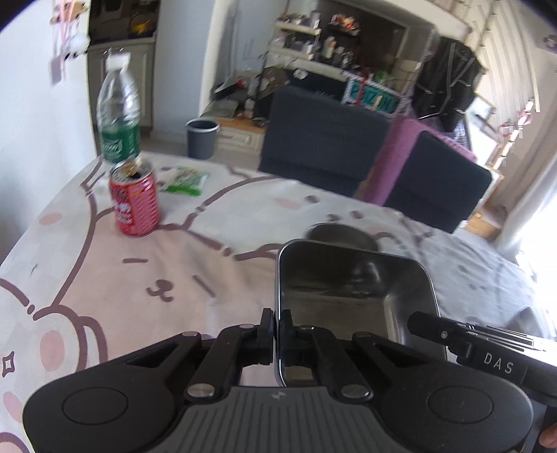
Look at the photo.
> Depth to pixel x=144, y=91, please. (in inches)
around 64.0 inches
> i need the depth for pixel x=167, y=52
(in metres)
around 1.352 metres
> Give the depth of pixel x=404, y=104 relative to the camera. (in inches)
around 57.4 inches
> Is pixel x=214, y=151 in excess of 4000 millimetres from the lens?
no
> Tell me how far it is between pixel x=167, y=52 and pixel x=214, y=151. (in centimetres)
around 91.8 centimetres
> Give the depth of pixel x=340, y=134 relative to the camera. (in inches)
around 29.3 inches
